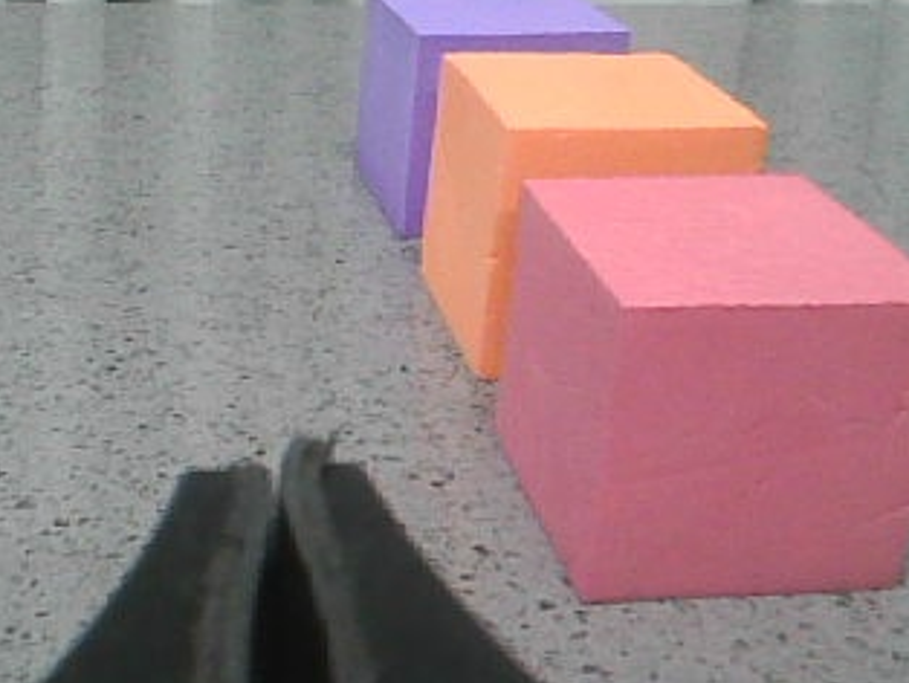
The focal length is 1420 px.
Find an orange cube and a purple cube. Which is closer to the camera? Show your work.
Orange cube: pixel (519, 114), depth ~ 30.9 cm
Purple cube: pixel (424, 21), depth ~ 38.8 cm
Comparison: 30.9 < 38.8
Answer: orange cube
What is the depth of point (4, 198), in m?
0.415
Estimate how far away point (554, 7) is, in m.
0.411
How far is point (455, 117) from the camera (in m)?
0.341
